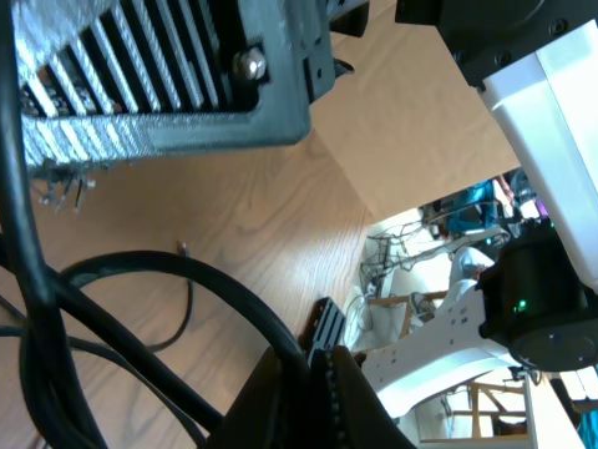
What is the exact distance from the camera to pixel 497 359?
0.327 meters

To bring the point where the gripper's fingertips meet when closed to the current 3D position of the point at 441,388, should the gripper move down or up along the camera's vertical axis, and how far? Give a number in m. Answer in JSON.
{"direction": "down", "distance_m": 0.127}

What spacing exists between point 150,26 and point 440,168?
2.907 ft

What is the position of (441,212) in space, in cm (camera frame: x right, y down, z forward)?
(121.2, -10.2, 341.3)

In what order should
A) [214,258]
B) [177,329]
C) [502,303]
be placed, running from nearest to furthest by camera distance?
[502,303] → [177,329] → [214,258]

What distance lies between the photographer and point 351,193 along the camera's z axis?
3.193ft

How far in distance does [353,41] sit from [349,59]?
0.034 metres

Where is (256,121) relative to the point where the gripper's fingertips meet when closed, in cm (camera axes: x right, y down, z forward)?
(-1.2, -5.9, 0.6)

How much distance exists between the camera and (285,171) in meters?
0.781

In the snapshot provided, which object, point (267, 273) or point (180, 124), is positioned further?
point (267, 273)

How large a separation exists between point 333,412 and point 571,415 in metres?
2.105

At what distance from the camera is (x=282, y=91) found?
0.101 metres

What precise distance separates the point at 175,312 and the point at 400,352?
26.5 centimetres

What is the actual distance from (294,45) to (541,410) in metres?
1.796

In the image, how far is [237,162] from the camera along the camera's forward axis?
0.678 metres

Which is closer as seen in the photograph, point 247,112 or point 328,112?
point 247,112

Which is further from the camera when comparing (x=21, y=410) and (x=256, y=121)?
(x=21, y=410)

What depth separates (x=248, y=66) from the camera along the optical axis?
9.5 centimetres

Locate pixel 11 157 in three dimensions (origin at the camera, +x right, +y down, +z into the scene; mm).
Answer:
(-45, -10, 64)

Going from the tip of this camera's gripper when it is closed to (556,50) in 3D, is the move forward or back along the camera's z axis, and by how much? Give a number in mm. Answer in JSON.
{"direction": "forward", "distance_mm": 75}

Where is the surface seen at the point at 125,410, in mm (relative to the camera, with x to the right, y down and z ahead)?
(-174, 187, 407)

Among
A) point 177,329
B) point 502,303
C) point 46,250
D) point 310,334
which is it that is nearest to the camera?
point 502,303

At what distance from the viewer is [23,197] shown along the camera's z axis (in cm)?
6.6

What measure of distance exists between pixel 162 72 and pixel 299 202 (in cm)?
69.6

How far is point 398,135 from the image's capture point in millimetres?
877

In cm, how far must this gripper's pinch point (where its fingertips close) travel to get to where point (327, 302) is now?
62.6

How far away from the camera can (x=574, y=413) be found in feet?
5.471
